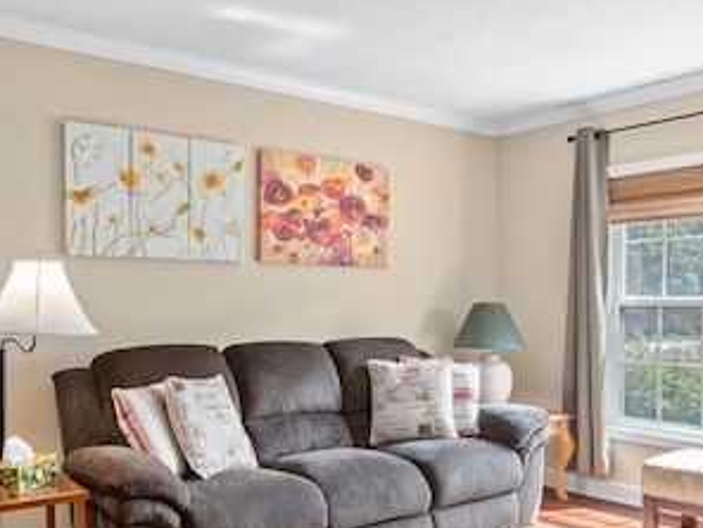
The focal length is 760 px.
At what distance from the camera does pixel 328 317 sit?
443 cm

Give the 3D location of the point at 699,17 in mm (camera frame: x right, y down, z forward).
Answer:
(1525, -1067, 3462)

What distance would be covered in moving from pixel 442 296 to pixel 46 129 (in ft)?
8.74

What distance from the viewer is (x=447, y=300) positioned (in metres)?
5.08

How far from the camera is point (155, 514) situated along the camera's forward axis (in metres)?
2.55

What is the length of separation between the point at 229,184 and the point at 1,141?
3.66 ft

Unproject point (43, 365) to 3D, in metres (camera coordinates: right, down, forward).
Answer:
(-1.39, 0.46, 3.39)

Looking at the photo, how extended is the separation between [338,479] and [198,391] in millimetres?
709

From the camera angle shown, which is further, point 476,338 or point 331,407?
point 476,338

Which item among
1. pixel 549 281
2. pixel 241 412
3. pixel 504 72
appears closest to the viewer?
pixel 241 412

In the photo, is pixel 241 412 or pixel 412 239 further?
pixel 412 239

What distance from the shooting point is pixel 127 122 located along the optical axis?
12.2ft

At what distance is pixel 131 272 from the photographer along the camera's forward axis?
12.1 ft

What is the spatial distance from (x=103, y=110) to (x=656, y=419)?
3535 millimetres

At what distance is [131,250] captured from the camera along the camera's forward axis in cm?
367

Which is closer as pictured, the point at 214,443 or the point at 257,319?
the point at 214,443

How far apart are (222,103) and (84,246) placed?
42.4 inches

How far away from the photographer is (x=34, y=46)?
3.49m

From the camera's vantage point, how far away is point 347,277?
455 centimetres

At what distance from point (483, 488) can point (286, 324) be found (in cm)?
141

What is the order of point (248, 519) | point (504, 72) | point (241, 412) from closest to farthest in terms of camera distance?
point (248, 519)
point (241, 412)
point (504, 72)

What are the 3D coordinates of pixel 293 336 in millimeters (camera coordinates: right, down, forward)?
(-331, 418, 4272)

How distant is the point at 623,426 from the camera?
460cm
